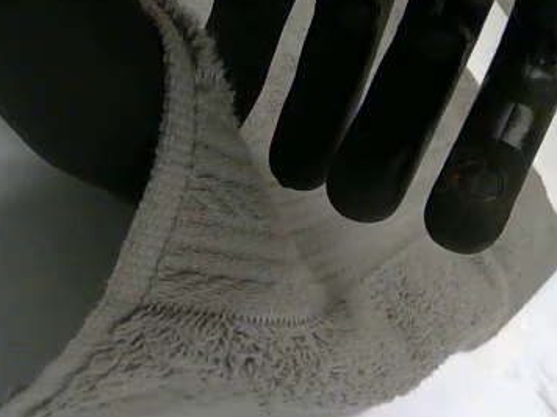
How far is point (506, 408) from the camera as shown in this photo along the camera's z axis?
0.28 meters

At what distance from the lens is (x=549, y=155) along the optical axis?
0.51 m

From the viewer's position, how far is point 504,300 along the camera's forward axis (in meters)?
0.31

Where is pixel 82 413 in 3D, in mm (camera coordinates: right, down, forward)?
(-48, 50, 147)

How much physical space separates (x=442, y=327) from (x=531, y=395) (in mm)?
86

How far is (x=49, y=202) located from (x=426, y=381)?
164 millimetres

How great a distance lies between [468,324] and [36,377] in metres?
0.19

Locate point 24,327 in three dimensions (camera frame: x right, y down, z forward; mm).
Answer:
(-65, 30, 155)

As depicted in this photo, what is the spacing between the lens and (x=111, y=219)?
0.613 ft

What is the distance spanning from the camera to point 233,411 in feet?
0.59

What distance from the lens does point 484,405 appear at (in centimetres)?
26.9

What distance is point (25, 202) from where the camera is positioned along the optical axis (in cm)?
17.2

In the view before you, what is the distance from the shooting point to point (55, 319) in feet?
0.53
